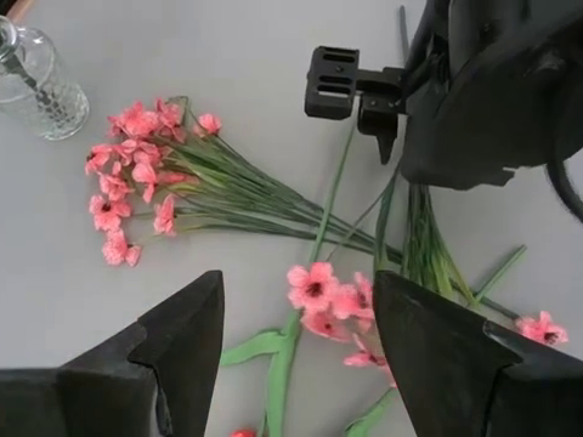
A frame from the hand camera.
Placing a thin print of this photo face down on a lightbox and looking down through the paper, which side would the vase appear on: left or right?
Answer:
right
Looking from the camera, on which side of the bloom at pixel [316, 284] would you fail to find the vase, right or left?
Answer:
right
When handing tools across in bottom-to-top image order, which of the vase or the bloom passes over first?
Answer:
the bloom
